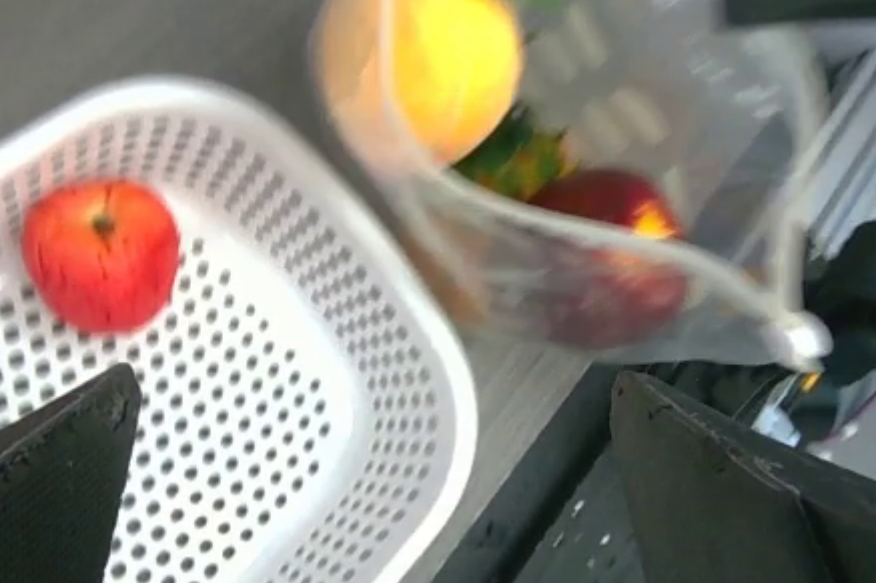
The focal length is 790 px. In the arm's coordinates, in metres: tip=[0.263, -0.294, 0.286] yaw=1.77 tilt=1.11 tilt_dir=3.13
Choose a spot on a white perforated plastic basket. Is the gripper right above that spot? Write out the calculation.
White perforated plastic basket: at (303, 455)
Going straight down, the gripper lands at: (178, 421)
Error right in the image: about 0.065 m
Error up in the image: about -0.017 m
Image right, in the arm's axes = (cos(yaw), sin(yaw)) = (cos(1.77), sin(1.77)) = (-0.198, 0.980)
Image up, in the arm's axes = (-sin(yaw), cos(yaw)) = (-0.980, -0.198)
Move = error right * image right + error up * image up = 0.065 * (-0.198, 0.980) + (-0.017) * (-0.980, -0.198) = (0.004, 0.067) m
Goal = tip + move = (0.263, -0.294) + (0.004, 0.067) = (0.267, -0.227) m
Distance to move = sqrt(0.004^2 + 0.067^2) = 0.067 m
Lined up (within 0.02 m)? 0.067 >= 0.02, so no
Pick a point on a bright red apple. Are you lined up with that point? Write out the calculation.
Bright red apple: at (103, 239)
Going straight down, the gripper lands at: (178, 421)
Error right in the image: about -0.043 m
Error up in the image: about 0.073 m
Image right, in the arm's axes = (cos(yaw), sin(yaw)) = (cos(1.77), sin(1.77)) = (-0.198, 0.980)
Image up, in the arm's axes = (-sin(yaw), cos(yaw)) = (-0.980, -0.198)
Move = error right * image right + error up * image up = -0.043 * (-0.198, 0.980) + 0.073 * (-0.980, -0.198) = (-0.063, -0.057) m
Goal = tip + move = (0.263, -0.294) + (-0.063, -0.057) = (0.200, -0.351) m
Distance to move = sqrt((-0.063)^2 + (-0.057)^2) = 0.085 m
Lined up (within 0.02 m)? 0.085 >= 0.02, so no
